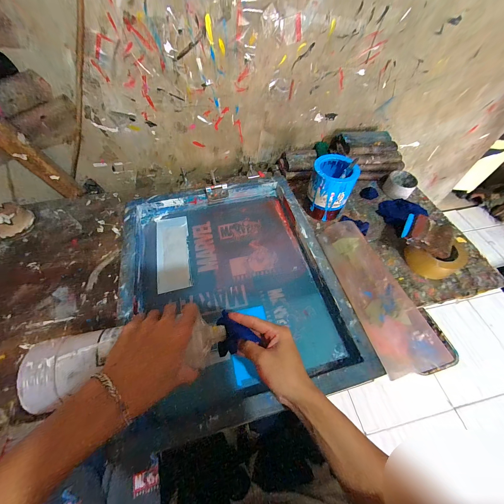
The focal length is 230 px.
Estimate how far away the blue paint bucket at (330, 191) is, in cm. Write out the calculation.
Endpoints: (333, 153), (333, 219)
Physical span: about 17.7 cm
Span in pixels = 219 - 153 = 66 px
Depth = focal length * physical span / span in pixels = 230 * 17.7 / 66 = 61.7 cm
